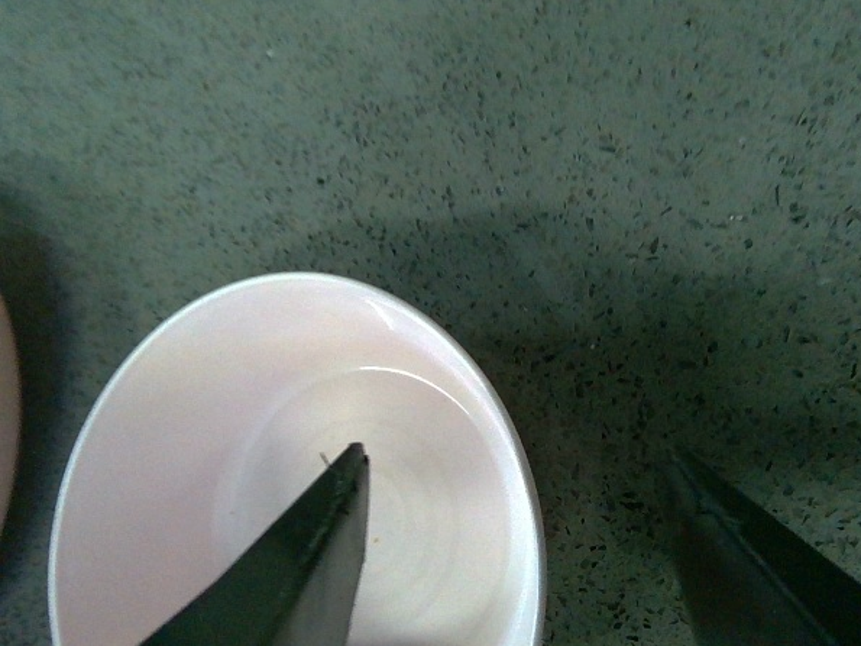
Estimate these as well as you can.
forward gap from the fingertips along the tool axis to the bowl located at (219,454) - 4.8 cm
the bowl lateral position vs fingertips - 7.8 cm left
